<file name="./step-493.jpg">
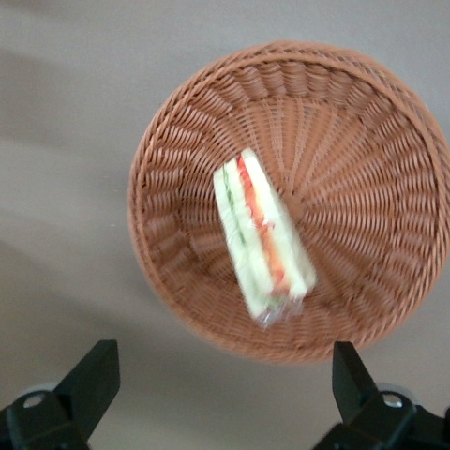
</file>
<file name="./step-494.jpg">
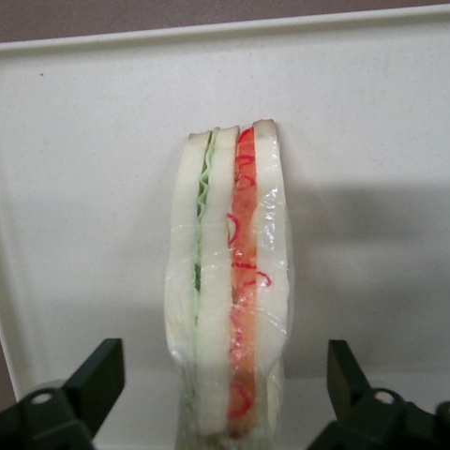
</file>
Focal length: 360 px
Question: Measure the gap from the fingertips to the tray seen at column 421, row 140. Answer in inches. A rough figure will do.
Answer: Distance is 5 in.

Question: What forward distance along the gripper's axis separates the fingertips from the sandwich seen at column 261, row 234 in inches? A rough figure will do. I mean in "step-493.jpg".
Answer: 5 in ahead.

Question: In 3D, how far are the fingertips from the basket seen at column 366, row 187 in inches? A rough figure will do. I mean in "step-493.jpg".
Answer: The basket seen at column 366, row 187 is 9 in away.

